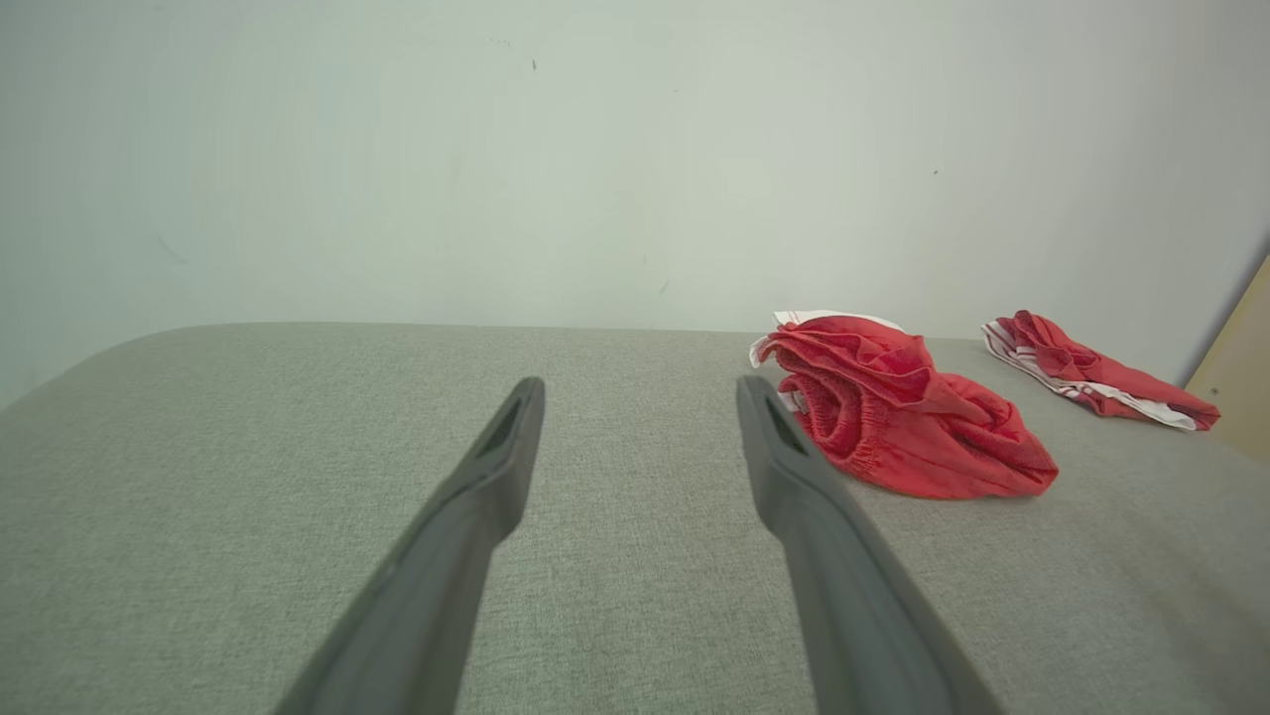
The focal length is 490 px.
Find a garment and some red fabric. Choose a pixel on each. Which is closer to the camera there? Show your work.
Garment: at (1113, 388), depth ~ 42.5 cm
Red fabric: at (910, 425), depth ~ 27.5 cm
Compare the depths: 27.5 < 42.5
Closer to the camera: red fabric
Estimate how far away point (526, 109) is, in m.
0.530
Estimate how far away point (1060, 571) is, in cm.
25.1
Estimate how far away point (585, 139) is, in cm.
55.3
